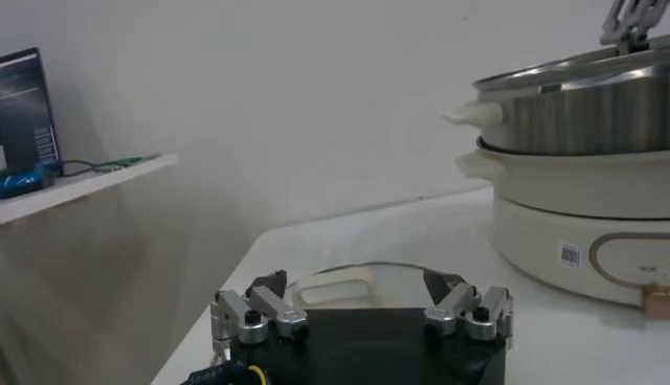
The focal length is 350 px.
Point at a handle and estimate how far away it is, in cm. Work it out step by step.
Pixel: (479, 114)
Edge pixels: (444, 115), (503, 115)
Span in the image = 503 - 444 = 59 px
True span ≈ 6.5 cm
Distance = focal length × true span / span in the image = 350 × 6.5 / 59 = 38.6 cm
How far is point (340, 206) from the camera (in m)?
0.742
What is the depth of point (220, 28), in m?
0.665
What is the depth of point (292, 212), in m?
0.756
